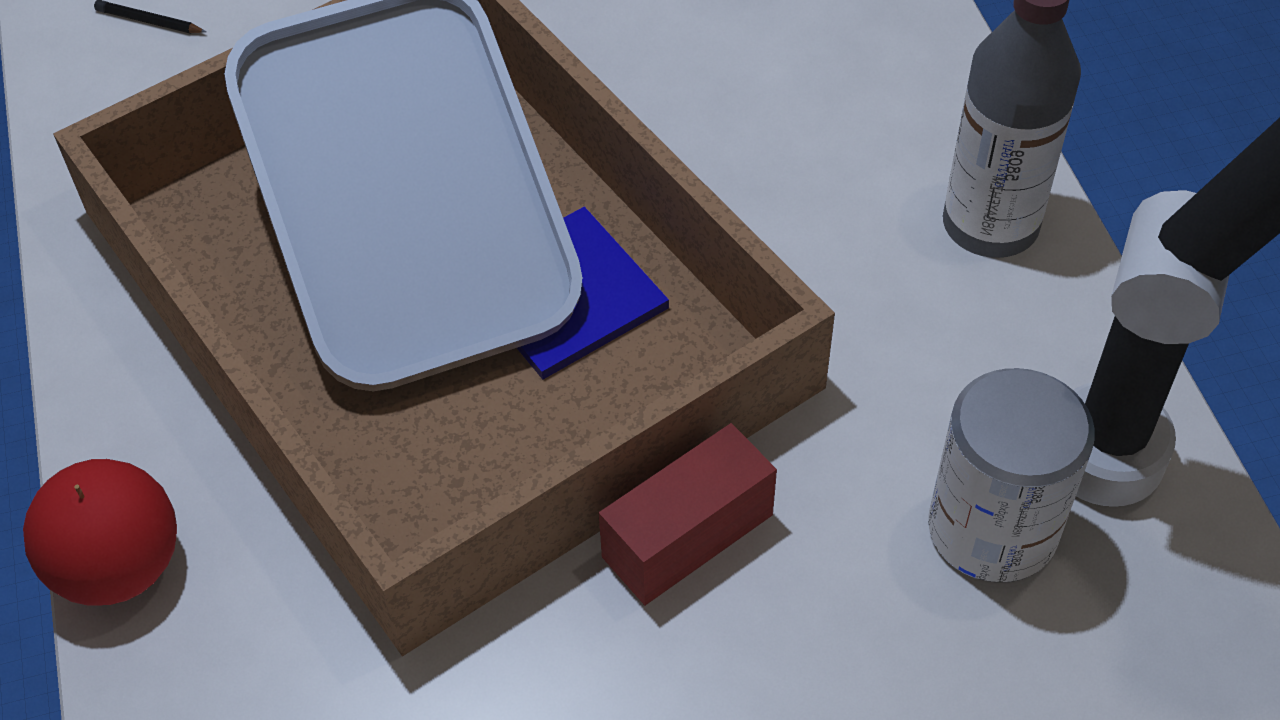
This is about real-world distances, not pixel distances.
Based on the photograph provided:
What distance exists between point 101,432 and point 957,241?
1.788 ft

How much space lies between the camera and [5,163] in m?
2.145

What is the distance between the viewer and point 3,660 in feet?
5.724

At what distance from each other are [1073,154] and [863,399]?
3.898ft

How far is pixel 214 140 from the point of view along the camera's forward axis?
1146 millimetres

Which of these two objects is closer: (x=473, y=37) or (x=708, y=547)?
(x=708, y=547)

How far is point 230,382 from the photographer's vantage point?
3.179 feet

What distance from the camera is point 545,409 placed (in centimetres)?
103.5

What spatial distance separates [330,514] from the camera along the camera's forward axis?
910 mm

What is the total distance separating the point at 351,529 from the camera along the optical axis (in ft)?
2.969

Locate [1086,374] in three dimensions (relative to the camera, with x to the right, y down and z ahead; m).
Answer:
(0.271, 0.009, 1.046)

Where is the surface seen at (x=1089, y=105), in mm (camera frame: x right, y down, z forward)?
(566, -320, 2171)

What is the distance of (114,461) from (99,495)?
0.031m

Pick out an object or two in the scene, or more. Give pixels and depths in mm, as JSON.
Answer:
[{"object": "pencil", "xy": [147, 17], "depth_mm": 1235}, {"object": "tray", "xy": [402, 187], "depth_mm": 1064}]

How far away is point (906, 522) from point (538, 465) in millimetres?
216

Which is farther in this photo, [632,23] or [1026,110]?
[632,23]

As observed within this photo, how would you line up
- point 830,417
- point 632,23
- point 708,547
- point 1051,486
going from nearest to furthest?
point 1051,486
point 708,547
point 830,417
point 632,23

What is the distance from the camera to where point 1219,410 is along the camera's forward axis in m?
1.897
